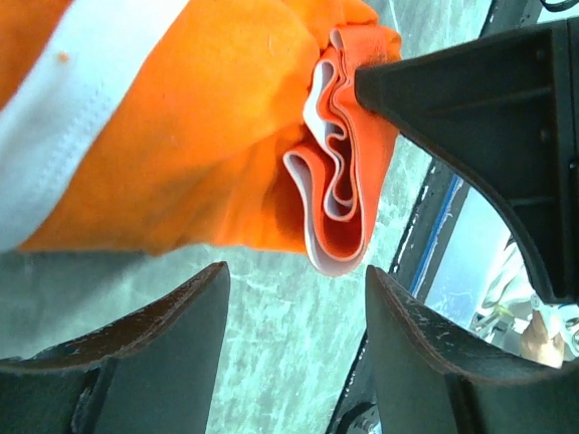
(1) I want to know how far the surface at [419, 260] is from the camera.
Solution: 402 mm
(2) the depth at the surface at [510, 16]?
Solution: 357 mm
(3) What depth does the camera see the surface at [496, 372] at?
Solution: 61 mm
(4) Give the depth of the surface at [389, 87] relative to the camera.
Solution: 184 mm
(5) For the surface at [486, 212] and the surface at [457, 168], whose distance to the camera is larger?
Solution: the surface at [486, 212]
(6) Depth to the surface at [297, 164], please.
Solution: 168 mm
